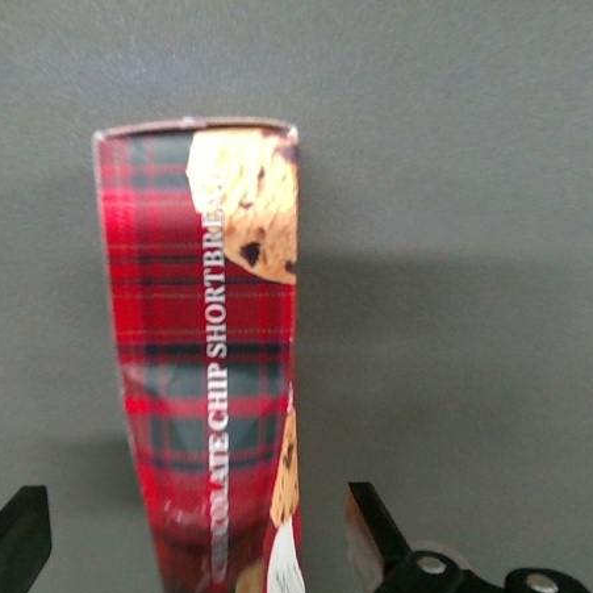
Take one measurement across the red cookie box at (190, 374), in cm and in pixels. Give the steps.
Physical span ≈ 4.5 cm
Edge pixels: (120, 376), (295, 372)
Span in the image = √((295 − 120)² + (376 − 372)²) = 175 px
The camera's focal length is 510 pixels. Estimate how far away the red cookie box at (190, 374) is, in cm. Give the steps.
Depth = focal length × physical span ÷ span in the image = 510 × 4.5 ÷ 175 = 13.1 cm
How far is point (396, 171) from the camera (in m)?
0.176
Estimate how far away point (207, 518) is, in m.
0.134
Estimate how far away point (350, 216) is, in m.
0.181
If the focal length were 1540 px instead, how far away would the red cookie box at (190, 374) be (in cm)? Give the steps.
Depth = focal length × physical span ÷ span in the image = 1540 × 4.5 ÷ 175 = 39.6 cm
